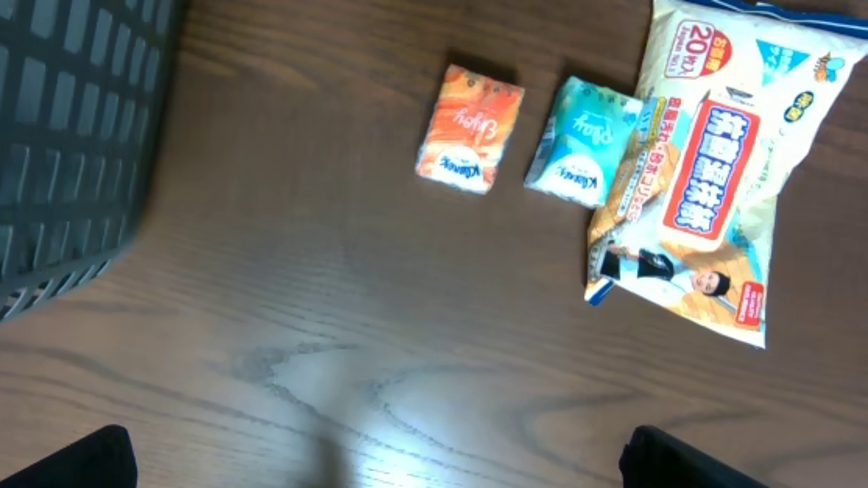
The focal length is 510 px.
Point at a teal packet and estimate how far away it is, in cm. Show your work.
Position in the image: (583, 141)
Endpoints: (564, 199), (604, 88)
Size in the image = sqrt((604 - 564)^2 + (199 - 88)^2) = 118 px
True size ≈ 7.5 cm
Depth = focal length * true size / size in the image = 510 * 7.5 / 118 = 32.4 cm
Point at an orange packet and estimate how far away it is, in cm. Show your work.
Position in the image: (471, 128)
Endpoints: (451, 184), (487, 76)
Size in the image = sqrt((487 - 451)^2 + (184 - 76)^2) = 114 px
True size ≈ 7.3 cm
Depth = focal length * true size / size in the image = 510 * 7.3 / 114 = 32.7 cm
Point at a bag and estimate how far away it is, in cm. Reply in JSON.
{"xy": [703, 194], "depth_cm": 32.3}
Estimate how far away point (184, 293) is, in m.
0.389
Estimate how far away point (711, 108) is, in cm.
31.6
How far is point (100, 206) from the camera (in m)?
0.299
